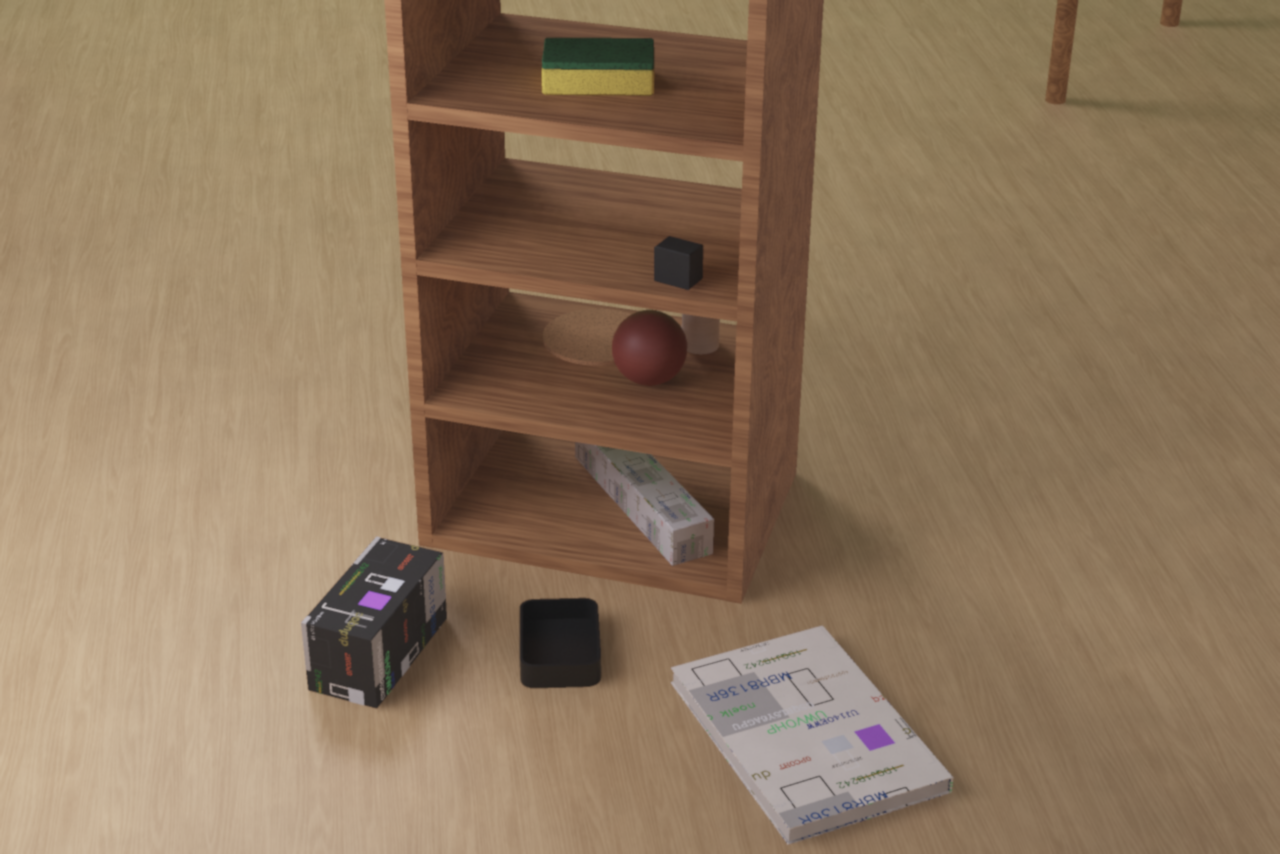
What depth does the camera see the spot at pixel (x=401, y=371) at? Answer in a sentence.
I'd say 6.8 feet.
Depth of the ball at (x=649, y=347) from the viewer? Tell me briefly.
Depth: 5.6 feet.
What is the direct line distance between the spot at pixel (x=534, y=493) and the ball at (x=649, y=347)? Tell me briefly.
~0.7 feet
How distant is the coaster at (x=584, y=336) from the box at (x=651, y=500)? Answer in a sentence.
I'd say 0.5 feet.
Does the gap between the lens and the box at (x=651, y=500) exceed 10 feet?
no
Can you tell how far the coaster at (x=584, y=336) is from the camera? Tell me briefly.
About 6.0 feet from the camera.
